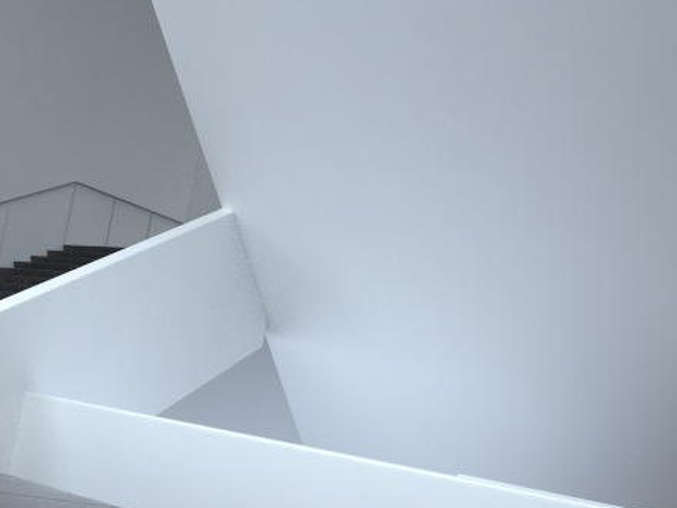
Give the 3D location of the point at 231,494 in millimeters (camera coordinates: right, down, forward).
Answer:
(-838, 1882, 10655)

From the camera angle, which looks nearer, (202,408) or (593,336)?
(593,336)

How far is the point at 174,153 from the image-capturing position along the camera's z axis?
25.4 metres

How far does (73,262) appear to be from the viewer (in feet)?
70.0

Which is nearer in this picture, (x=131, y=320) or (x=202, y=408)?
(x=131, y=320)

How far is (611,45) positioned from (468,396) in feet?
20.3

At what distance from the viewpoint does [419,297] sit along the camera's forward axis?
14.6m

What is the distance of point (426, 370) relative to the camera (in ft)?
51.3

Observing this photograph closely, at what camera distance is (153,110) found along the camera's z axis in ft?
81.2

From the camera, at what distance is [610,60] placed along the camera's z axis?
395 inches

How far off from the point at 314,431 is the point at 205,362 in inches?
141

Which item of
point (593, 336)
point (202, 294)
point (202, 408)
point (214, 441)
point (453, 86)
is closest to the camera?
point (214, 441)

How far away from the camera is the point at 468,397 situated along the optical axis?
50.2ft

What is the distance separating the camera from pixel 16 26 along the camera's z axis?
843 inches

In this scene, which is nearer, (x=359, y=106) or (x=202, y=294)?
(x=359, y=106)

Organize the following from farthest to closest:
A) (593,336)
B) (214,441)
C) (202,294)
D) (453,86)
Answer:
(202,294) > (593,336) > (453,86) > (214,441)

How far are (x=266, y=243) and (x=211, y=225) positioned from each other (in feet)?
2.56

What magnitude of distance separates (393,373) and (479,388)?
1.67 meters

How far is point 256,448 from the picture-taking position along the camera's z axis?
1058cm

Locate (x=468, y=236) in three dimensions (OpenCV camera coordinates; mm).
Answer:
(1217, -169, 13067)

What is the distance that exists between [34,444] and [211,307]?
4.28m

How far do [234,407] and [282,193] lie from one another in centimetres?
912

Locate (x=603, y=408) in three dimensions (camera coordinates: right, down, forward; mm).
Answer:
(2502, 1466, 13265)
